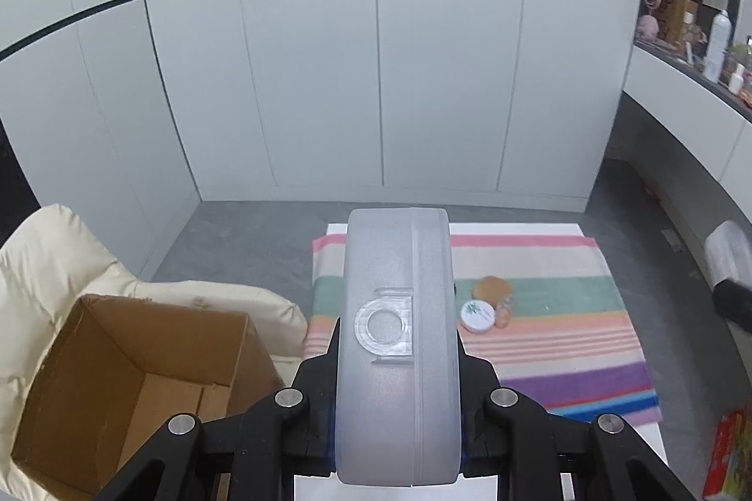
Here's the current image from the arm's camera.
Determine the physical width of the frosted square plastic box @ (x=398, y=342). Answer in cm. Around 3 cm
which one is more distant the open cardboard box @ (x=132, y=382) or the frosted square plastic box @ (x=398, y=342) The open cardboard box
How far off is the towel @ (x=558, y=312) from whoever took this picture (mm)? Around 559 mm
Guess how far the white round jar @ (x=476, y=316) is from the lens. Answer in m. Around 0.54 m
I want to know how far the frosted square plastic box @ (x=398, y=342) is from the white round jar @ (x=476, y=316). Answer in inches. Around 19 in
